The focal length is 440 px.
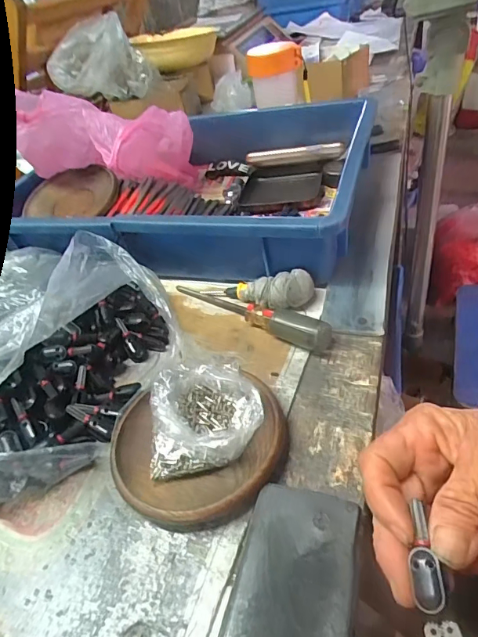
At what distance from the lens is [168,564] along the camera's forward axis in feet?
0.817

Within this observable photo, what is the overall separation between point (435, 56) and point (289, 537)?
723 mm

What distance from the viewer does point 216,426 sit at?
0.974 ft

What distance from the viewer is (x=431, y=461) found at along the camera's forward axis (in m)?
0.218

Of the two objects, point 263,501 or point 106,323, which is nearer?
point 263,501

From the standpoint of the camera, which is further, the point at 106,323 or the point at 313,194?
the point at 313,194

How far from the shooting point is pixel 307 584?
21.9cm

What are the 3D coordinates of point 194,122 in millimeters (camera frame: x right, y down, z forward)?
(-62, -277, 612)

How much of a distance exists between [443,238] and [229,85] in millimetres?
741

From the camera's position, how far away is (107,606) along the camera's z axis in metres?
0.239

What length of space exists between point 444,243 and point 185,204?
2.978ft

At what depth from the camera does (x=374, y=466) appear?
21.0 cm

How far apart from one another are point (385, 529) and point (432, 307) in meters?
1.164

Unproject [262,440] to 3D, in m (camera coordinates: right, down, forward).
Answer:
(0.015, 0.079, 0.280)

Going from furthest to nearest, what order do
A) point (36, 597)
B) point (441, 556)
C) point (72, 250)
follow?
point (72, 250)
point (36, 597)
point (441, 556)

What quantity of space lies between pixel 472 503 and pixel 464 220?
1.176 m

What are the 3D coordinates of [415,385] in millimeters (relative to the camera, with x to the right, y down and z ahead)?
(418, 158, 1030)

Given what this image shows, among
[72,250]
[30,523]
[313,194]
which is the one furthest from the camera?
[313,194]

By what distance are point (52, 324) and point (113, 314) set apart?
0.050 meters

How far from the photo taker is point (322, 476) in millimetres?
271

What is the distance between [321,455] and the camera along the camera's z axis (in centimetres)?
28.3

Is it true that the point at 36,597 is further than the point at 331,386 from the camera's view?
No

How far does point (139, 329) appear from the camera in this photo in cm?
38.5
